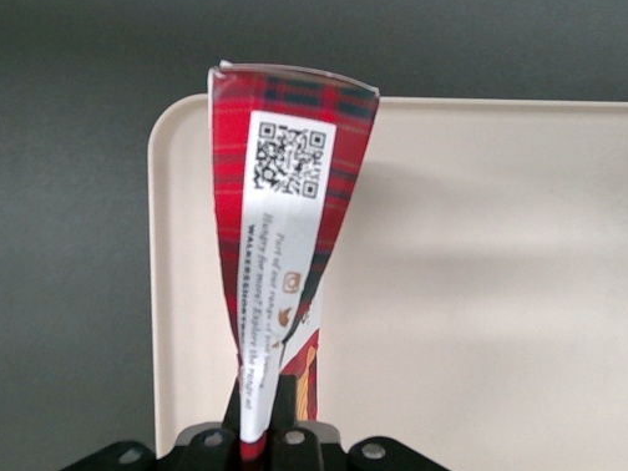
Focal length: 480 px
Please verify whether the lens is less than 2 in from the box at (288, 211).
No.

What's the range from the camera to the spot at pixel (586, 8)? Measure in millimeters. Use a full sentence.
The depth of the spot at pixel (586, 8) is 310 mm.

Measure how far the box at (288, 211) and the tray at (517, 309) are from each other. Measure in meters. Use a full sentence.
The direct distance between the box at (288, 211) and the tray at (517, 309) works out to 0.255 m.

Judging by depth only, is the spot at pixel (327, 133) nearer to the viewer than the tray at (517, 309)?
Yes.

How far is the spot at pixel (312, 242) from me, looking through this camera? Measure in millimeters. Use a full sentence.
Along the camera's viewing axis, the spot at pixel (312, 242) is 114 mm out.

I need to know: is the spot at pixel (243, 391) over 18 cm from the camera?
No.

